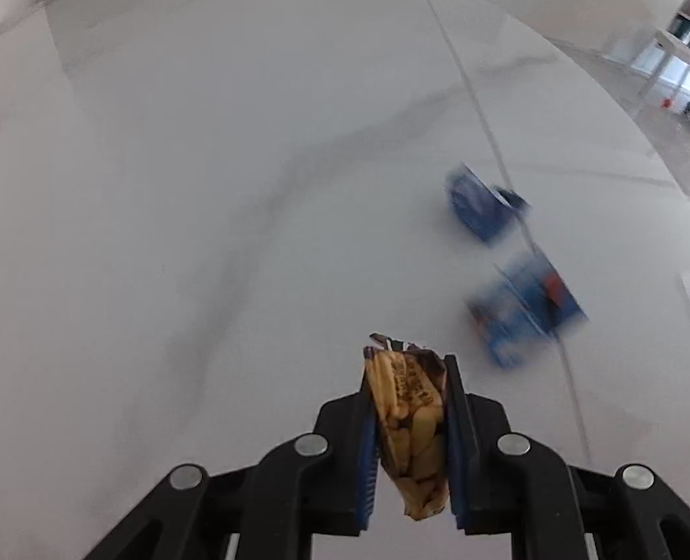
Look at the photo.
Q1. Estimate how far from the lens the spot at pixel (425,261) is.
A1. Looks like 24.5 centimeters.

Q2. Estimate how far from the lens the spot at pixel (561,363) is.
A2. Looks like 21.8 centimeters.

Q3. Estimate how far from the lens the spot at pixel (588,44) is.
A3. Looks like 187.3 centimeters.

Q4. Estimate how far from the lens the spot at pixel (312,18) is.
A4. Looks like 38.6 centimeters.

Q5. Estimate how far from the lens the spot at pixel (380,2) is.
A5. Looks like 41.9 centimeters.

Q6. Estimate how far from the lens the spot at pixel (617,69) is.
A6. Looks like 196.0 centimeters.

